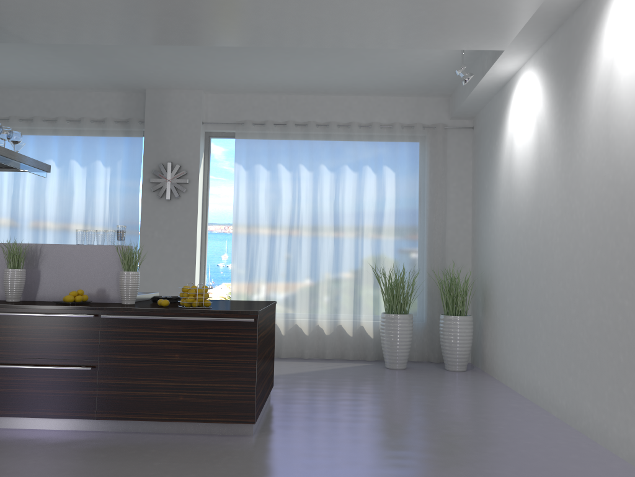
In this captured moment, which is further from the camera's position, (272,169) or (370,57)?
(272,169)

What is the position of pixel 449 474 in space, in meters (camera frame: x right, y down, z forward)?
(0.75, 1.34, 3.12)

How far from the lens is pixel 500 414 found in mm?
4505

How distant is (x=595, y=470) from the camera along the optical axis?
10.6ft

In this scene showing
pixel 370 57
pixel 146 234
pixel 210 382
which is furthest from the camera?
pixel 146 234

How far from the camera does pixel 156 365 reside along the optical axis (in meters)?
3.76

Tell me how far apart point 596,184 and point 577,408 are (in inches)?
65.3

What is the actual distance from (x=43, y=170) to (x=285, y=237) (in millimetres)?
3007

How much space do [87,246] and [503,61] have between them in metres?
4.14

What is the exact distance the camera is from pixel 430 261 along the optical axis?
23.6ft

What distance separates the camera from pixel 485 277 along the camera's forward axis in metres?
6.55

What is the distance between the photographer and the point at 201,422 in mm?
3729

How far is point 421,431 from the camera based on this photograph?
3970mm

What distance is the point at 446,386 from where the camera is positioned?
18.4ft

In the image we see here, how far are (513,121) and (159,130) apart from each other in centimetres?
442

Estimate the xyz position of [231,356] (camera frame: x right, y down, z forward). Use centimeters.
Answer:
(-59, 81, 375)

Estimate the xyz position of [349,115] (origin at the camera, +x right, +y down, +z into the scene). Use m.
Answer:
(0.43, -1.64, 7.38)

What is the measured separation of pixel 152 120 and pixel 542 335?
5398 mm

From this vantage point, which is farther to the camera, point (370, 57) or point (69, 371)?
point (370, 57)

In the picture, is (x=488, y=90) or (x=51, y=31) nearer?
(x=51, y=31)

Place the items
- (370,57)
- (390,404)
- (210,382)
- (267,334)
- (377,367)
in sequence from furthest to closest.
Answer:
(377,367), (370,57), (390,404), (267,334), (210,382)

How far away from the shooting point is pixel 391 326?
6481 mm

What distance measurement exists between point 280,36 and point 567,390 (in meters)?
3.78
